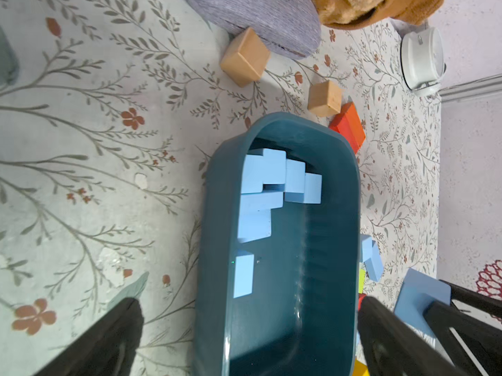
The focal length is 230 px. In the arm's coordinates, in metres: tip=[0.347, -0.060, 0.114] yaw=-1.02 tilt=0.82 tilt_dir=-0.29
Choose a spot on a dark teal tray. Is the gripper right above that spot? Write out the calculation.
Dark teal tray: at (274, 337)
Going straight down, the gripper lands at: (165, 251)
Offset right in the image ~ 0.111 m
Offset up in the image ~ -0.101 m
Image right, in the arm's axes = (cos(yaw), sin(yaw)) = (cos(-1.02), sin(-1.02)) = (0.523, -0.852)
Image up, in the arm's axes = (-sin(yaw), cos(yaw)) = (0.852, 0.523)
Move = offset right * image right + offset up * image up = 0.111 * (0.523, -0.852) + (-0.101) * (0.852, 0.523) = (-0.028, -0.147) m
New position = tip + move = (0.347, -0.060) + (-0.028, -0.147) = (0.319, -0.207) m
Distance to move = sqrt((-0.028)**2 + (-0.147)**2) = 0.150 m
Lined up (within 0.02 m)? 0.150 >= 0.02, so no
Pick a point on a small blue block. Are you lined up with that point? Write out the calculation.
Small blue block: at (309, 198)
Going straight down, the gripper lands at: (165, 251)
Offset right in the image ~ 0.134 m
Offset up in the image ~ 0.035 m
Image right, in the arm's axes = (cos(yaw), sin(yaw)) = (cos(-1.02), sin(-1.02)) = (0.523, -0.852)
Image up, in the arm's axes = (-sin(yaw), cos(yaw)) = (0.852, 0.523)
Move = offset right * image right + offset up * image up = 0.134 * (0.523, -0.852) + 0.035 * (0.852, 0.523) = (0.100, -0.096) m
New position = tip + move = (0.347, -0.060) + (0.100, -0.096) = (0.447, -0.156) m
Distance to move = sqrt(0.100**2 + (-0.096)**2) = 0.139 m
Lined up (within 0.02 m)? 0.139 >= 0.02, so no
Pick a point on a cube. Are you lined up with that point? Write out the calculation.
Cube: at (246, 57)
Going straight down, the gripper lands at: (165, 251)
Offset right in the image ~ 0.057 m
Offset up in the image ~ 0.149 m
Image right, in the arm's axes = (cos(yaw), sin(yaw)) = (cos(-1.02), sin(-1.02)) = (0.523, -0.852)
Image up, in the arm's axes = (-sin(yaw), cos(yaw)) = (0.852, 0.523)
Move = offset right * image right + offset up * image up = 0.057 * (0.523, -0.852) + 0.149 * (0.852, 0.523) = (0.157, 0.029) m
New position = tip + move = (0.347, -0.060) + (0.157, 0.029) = (0.504, -0.031) m
Distance to move = sqrt(0.157**2 + 0.029**2) = 0.160 m
Lined up (within 0.02 m)? 0.160 >= 0.02, so no
